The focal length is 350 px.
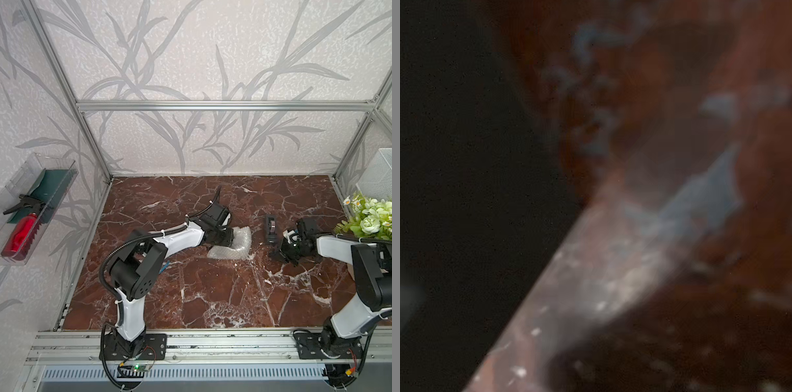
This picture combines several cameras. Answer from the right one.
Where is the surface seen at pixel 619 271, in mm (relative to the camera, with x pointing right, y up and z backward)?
(4, -13, -68)

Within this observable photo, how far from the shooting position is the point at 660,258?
6.2 cm

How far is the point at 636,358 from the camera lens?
74 millimetres

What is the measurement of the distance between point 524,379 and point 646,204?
0.072 meters

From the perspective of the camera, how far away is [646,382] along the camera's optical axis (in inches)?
2.95

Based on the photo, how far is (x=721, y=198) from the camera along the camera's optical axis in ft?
0.176

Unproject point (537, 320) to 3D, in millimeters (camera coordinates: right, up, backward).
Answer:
(-16, -30, -87)

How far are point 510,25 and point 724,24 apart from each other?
0.034 metres

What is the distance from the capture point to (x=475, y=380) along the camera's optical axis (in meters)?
0.123

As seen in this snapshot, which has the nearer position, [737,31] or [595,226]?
[737,31]

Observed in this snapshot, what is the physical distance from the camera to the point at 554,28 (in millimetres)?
56

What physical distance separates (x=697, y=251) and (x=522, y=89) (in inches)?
1.56

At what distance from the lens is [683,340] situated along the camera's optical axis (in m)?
0.066

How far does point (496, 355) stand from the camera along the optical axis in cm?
10.6

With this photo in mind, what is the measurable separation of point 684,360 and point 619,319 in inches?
0.53

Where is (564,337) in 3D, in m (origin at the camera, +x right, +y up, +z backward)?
(-0.008, -0.032, -0.084)

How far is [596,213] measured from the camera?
0.066m
